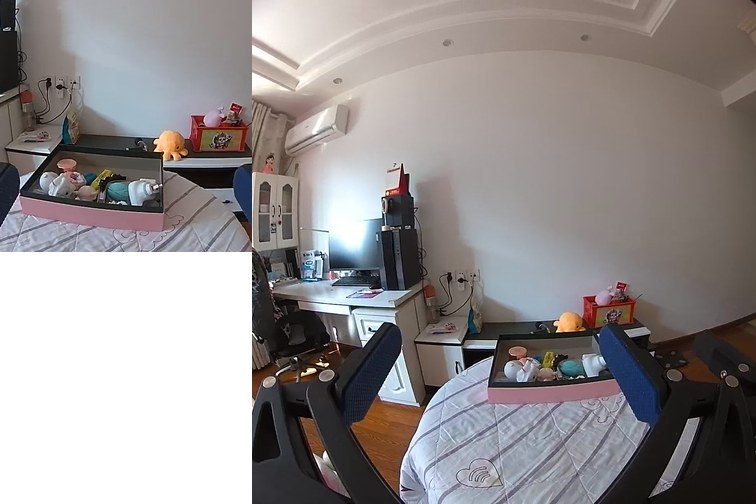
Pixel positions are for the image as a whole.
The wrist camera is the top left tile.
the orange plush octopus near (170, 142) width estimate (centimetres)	17.3
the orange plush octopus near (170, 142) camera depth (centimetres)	139.1
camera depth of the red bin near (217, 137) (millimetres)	1444
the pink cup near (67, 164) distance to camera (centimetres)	57.7
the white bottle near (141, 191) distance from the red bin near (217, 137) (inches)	43.4
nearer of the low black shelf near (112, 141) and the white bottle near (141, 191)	white bottle
